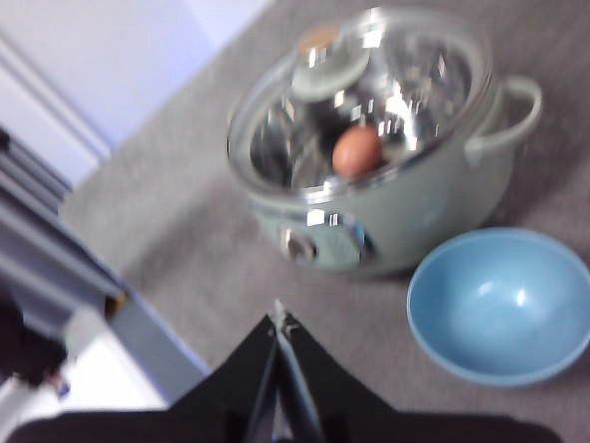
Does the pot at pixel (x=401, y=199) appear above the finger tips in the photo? yes
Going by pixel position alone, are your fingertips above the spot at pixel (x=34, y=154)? no
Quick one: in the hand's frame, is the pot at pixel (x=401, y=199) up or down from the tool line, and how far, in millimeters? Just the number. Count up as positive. -21
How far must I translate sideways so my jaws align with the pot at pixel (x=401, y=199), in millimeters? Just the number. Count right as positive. 90
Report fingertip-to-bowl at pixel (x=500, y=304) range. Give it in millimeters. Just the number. 283
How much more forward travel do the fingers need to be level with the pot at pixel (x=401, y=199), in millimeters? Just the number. 203
